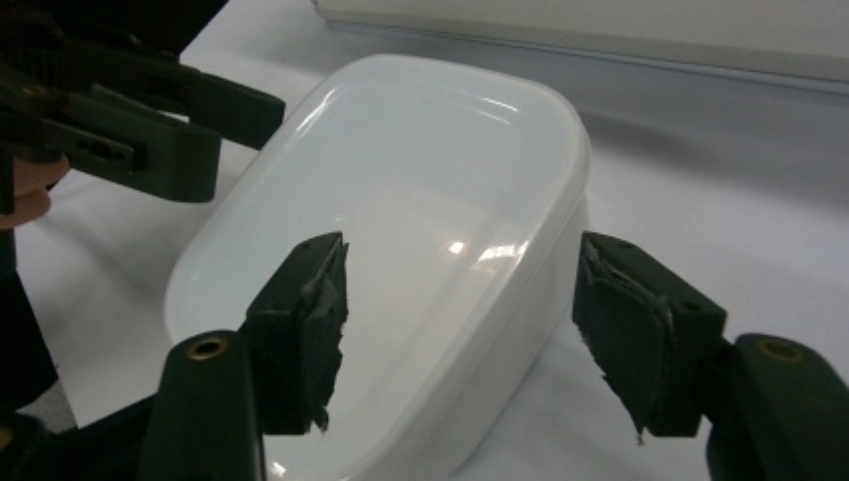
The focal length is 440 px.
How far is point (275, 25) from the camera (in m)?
0.35
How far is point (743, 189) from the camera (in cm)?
14.7
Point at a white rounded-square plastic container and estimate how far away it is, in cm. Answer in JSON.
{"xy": [425, 157], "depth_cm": 12.8}
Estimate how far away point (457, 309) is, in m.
0.10
